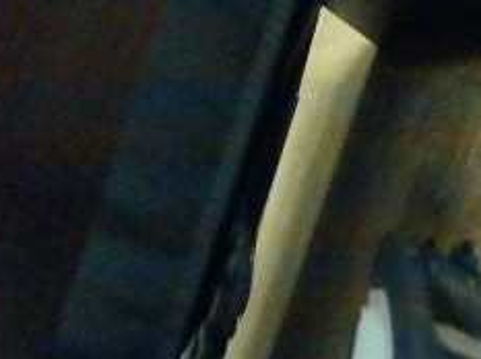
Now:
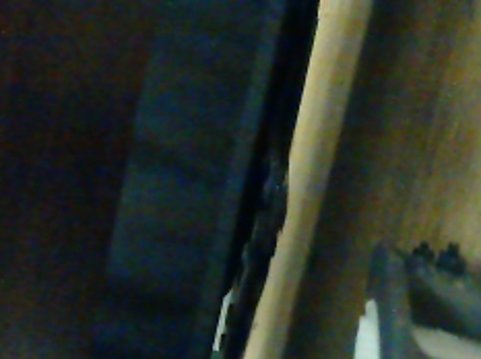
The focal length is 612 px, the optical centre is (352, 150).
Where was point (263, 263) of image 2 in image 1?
[219, 344]
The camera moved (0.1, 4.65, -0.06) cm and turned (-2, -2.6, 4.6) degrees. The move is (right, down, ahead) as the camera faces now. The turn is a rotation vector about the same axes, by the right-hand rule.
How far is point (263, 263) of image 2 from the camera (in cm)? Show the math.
In image 1: (219, 344)
Lens distortion: small
With the camera's turn undone = (219, 344) rotated by (2, 2.6, -4.6) degrees = (264, 328)
Parallax in y = 328 - 263 = 65 px
Pixels from centre = 328 - 150 = 178 px
Depth = (focal length * move down - pixels from centre * move ahead) / parallax = (612 * 4.65 - 178 * (-0.06)) / 65 = (2845.8 - (-10.68)) / 65 = 2856.48 / 65 = 43.9 cm
